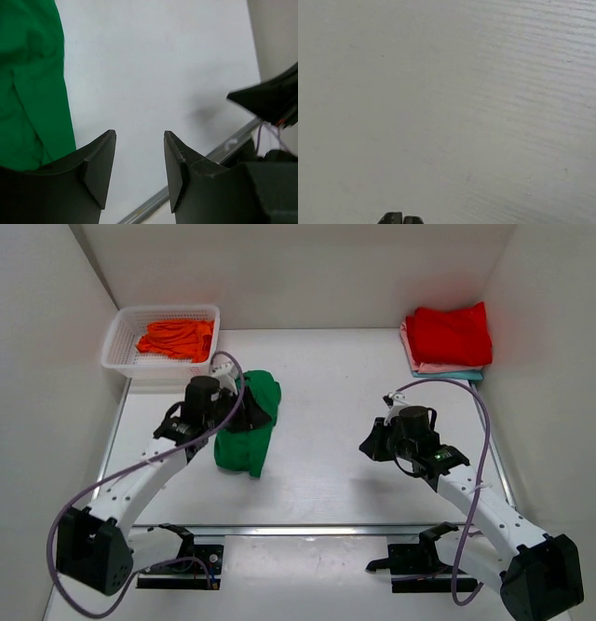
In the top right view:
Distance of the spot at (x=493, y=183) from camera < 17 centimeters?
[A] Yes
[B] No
B
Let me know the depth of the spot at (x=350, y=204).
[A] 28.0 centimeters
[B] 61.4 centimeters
A
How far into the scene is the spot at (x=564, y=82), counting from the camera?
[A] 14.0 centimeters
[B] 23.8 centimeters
B
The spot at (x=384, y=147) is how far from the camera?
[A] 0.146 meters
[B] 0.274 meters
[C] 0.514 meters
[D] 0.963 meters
B
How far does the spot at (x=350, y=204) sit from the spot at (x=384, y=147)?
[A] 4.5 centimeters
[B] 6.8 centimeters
A
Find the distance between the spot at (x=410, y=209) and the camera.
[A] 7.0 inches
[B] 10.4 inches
B
